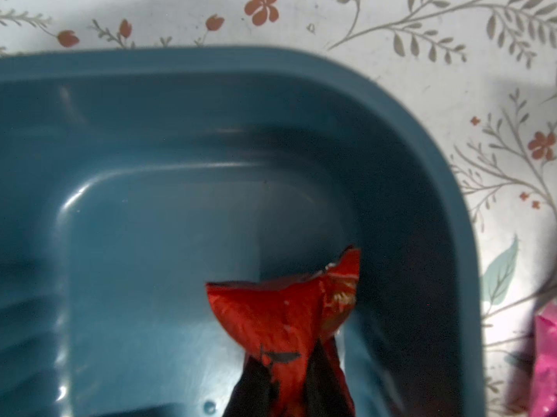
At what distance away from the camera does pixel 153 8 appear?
118 millimetres

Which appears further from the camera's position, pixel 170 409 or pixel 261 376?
pixel 170 409

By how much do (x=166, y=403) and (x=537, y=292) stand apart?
0.182 m

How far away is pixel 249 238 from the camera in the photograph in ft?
0.393

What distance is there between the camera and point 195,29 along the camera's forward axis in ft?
0.388

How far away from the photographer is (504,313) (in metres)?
0.119

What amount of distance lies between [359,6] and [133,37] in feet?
0.336

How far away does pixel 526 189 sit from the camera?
0.375 feet

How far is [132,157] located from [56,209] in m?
0.040

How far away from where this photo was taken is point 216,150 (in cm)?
11.5

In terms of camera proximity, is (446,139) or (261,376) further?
(446,139)

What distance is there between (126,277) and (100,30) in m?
0.106

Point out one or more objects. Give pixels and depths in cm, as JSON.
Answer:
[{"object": "red tea bag", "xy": [279, 311], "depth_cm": 8.0}]

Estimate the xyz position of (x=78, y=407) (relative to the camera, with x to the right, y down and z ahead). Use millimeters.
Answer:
(-95, 88, 131)

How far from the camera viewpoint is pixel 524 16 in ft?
0.359

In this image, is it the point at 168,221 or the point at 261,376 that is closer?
the point at 261,376

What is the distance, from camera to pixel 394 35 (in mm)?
113

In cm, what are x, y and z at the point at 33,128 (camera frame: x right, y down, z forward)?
(-7.4, -2.3, 8.2)
